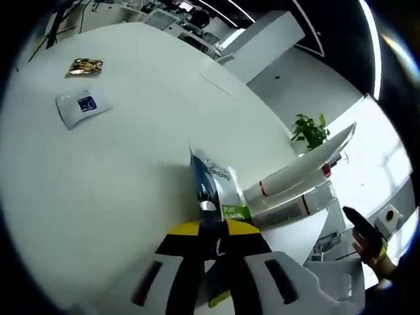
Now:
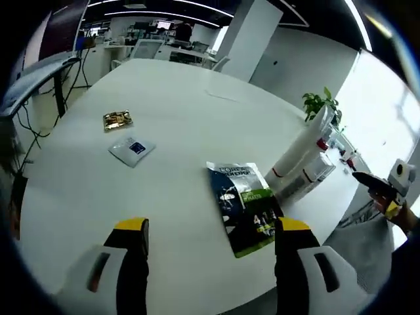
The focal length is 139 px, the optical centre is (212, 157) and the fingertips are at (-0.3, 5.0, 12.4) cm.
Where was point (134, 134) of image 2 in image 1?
[93, 86]
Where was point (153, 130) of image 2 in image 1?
[118, 88]
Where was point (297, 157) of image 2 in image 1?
[295, 178]
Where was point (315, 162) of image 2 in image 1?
[320, 192]
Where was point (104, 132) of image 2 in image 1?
[65, 76]
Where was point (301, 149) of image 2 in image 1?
[305, 172]
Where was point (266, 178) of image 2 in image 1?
[246, 193]
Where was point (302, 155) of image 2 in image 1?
[303, 179]
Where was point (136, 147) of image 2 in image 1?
[86, 102]
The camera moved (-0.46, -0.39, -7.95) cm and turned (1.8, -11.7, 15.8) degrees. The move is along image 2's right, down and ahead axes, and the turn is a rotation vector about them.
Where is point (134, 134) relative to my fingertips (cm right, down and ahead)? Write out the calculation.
Same point in image 1: (93, 86)
Lens distortion: too large to triangulate
Estimated depth ≈ 23.1 cm
Right of the camera ≈ -14.8 cm
Down from the camera ≈ -4.4 cm
Offset = (right, down, depth) − fingertips = (-14.8, -4.4, 23.1) − (-0.3, 5.0, 12.4) = (-14.5, -9.4, 10.7) cm
Between the fingers? no
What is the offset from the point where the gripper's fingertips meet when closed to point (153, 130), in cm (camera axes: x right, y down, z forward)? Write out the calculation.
Same point in image 1: (118, 88)
Lens distortion: too large to triangulate
Estimated depth ≈ 25.5 cm
Right of the camera ≈ -11.8 cm
Down from the camera ≈ -5.4 cm
Offset = (right, down, depth) − fingertips = (-11.8, -5.4, 25.5) − (-0.3, 5.0, 12.4) = (-11.5, -10.4, 13.1) cm
Between the fingers? no
